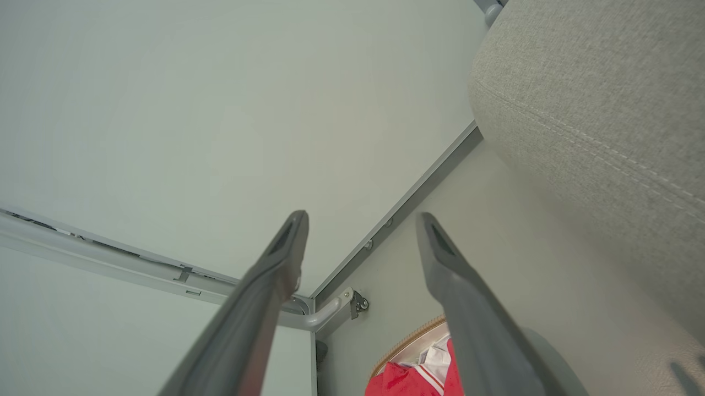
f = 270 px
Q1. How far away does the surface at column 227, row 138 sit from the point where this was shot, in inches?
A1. 23.1 in

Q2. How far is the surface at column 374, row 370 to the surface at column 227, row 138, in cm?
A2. 55.1 cm

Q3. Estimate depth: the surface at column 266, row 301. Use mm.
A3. 73 mm

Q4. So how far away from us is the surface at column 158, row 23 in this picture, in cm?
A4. 44.8 cm

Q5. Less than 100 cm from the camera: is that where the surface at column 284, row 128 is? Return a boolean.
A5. true

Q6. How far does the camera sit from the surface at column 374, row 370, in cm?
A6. 47.6 cm

